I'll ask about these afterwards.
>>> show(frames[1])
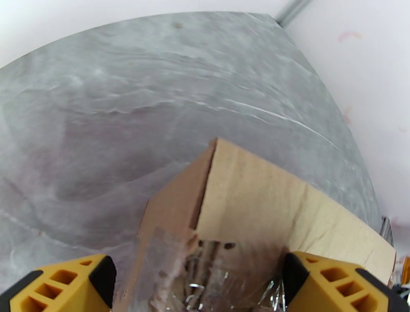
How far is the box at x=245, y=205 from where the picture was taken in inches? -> 3.2 inches
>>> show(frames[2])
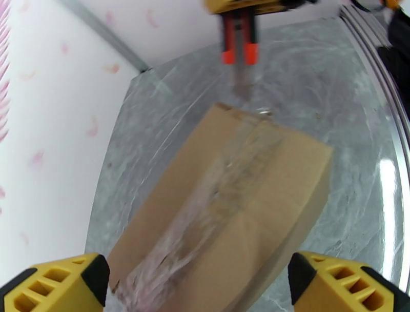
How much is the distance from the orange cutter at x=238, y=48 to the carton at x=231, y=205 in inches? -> 5.2 inches
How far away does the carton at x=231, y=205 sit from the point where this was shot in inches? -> 6.5 inches
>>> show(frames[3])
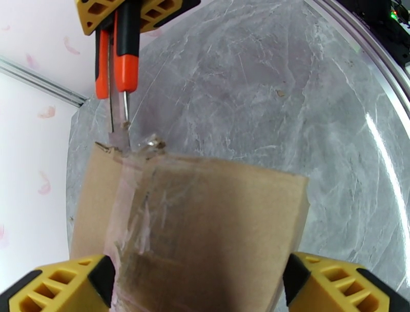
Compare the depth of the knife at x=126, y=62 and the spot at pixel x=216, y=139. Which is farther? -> the spot at pixel x=216, y=139
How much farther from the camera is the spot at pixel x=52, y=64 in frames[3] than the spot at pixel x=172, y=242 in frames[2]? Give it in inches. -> 11.8 inches
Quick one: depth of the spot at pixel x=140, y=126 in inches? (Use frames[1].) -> 9.5 inches
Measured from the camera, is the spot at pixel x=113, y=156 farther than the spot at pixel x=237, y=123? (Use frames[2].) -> yes
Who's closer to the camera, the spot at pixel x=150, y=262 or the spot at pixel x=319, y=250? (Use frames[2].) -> the spot at pixel x=150, y=262
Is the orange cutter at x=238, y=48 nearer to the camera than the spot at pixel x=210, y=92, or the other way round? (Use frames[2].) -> the orange cutter at x=238, y=48
